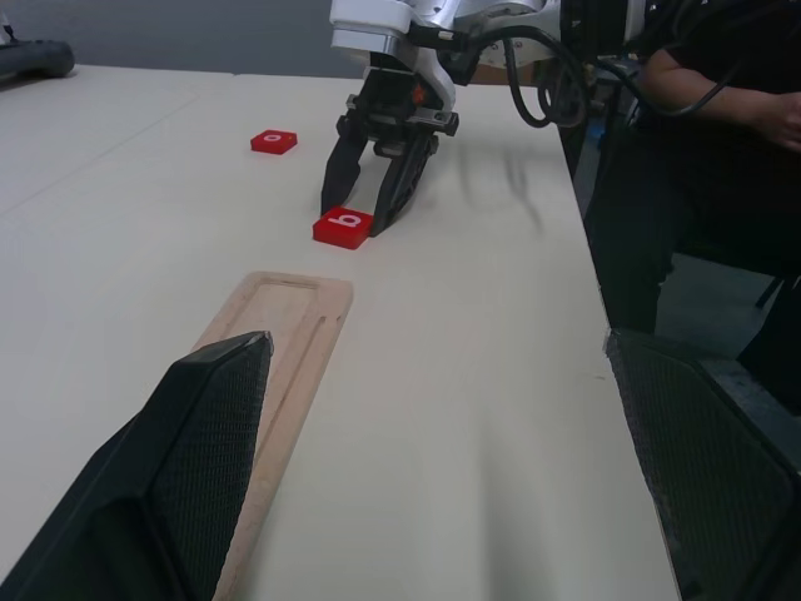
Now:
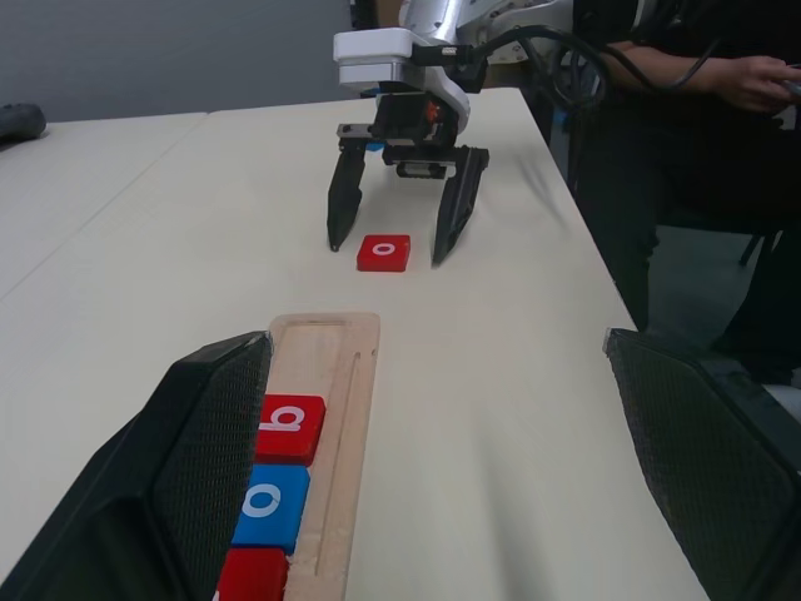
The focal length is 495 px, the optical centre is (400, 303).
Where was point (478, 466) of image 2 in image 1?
[418, 442]
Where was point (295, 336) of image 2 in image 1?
[266, 293]
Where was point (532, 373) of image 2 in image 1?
[494, 361]
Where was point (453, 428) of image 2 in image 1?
[402, 403]
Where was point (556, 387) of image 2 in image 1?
[515, 378]
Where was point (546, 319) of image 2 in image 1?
[521, 312]
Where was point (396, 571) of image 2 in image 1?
[311, 531]
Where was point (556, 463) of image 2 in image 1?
[498, 452]
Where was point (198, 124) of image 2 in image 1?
[221, 84]
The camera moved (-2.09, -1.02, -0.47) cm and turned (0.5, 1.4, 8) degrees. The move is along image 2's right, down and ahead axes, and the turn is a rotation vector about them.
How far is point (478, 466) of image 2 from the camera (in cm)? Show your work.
Match in image 1: (418, 442)
Lens distortion: small
Without the rotation = (418, 442) rotated by (-0.5, -1.4, -8) degrees = (425, 443)
Parallax in x = 425 - 478 = -53 px
Pixels from centre = 425 - 400 = 25 px
Depth = (focal length · move right - pixels from centre · move ahead) / parallax = (495 · (-2.09) - 25 · (-0.47)) / (-53) = (-1034.55 - (-11.75)) / (-53) = -1022.8 / (-53) = 19.3 cm
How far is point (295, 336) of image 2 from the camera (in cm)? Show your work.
Match in image 1: (266, 293)
Lens distortion: small
Without the rotation = (266, 293) rotated by (-0.5, -1.4, -8) degrees = (253, 317)
Parallax in x = 253 - 295 = -42 px
Pixels from centre = 253 - 400 = -147 px
Depth = (focal length · move right - pixels from centre · move ahead) / parallax = (495 · (-2.09) - (-147) · (-0.47)) / (-42) = (-1034.55 - 69.09) / (-42) = -1103.64 / (-42) = 26.3 cm
